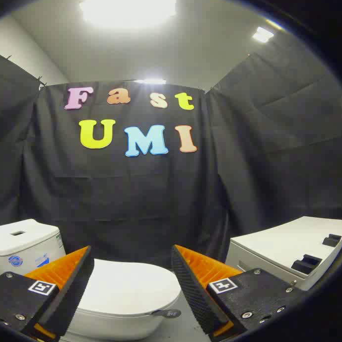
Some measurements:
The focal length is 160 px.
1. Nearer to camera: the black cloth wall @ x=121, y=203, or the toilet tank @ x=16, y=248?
The toilet tank
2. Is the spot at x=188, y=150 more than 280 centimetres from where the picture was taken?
No
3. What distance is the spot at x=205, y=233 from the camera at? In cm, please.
Approximately 127 centimetres
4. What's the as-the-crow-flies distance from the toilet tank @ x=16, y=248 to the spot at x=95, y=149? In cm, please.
Approximately 106 centimetres
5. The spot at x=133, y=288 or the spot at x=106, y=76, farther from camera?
The spot at x=106, y=76
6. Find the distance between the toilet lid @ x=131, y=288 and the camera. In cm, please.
Approximately 35 centimetres
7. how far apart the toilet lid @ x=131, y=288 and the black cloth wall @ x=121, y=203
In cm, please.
Approximately 83 centimetres
